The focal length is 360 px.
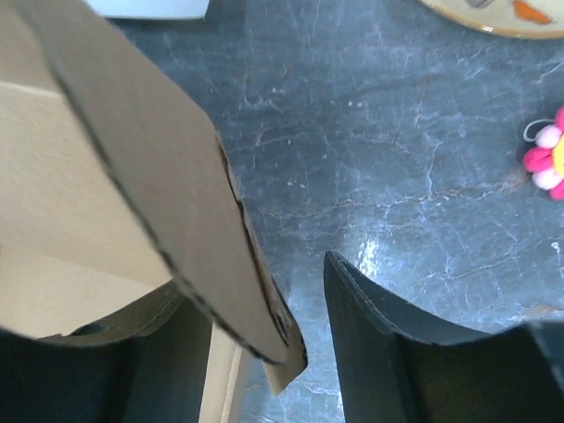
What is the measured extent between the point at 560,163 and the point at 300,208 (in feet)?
0.602

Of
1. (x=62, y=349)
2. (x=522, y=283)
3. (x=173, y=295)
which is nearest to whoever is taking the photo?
(x=62, y=349)

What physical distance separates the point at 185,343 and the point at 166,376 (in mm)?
16

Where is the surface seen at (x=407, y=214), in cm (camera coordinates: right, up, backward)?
(9.7, -0.2, -28.1)

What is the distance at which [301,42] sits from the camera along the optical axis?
282 millimetres

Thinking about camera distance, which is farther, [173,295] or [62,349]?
[173,295]

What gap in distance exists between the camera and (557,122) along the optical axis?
24.4 centimetres

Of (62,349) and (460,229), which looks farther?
(460,229)

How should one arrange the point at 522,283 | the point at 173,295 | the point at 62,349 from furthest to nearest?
the point at 522,283, the point at 173,295, the point at 62,349

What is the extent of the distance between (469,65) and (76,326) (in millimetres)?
390

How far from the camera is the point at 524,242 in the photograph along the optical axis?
0.272 meters

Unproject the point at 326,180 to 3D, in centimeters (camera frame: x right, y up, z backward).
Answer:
(3.5, 2.5, -28.7)

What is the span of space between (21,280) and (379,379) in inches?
13.99

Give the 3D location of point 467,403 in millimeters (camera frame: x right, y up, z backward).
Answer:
(24, -25, -47)

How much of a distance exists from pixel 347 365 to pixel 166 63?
0.917 feet

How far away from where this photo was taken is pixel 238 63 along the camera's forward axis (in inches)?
11.39

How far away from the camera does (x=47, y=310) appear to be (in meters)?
0.321

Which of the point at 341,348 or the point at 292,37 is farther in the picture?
the point at 292,37

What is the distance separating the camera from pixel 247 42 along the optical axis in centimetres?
28.7

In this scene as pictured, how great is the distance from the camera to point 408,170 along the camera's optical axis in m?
0.279

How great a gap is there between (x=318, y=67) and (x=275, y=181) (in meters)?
0.095

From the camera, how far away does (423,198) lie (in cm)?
27.9

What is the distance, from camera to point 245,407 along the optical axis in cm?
30.7
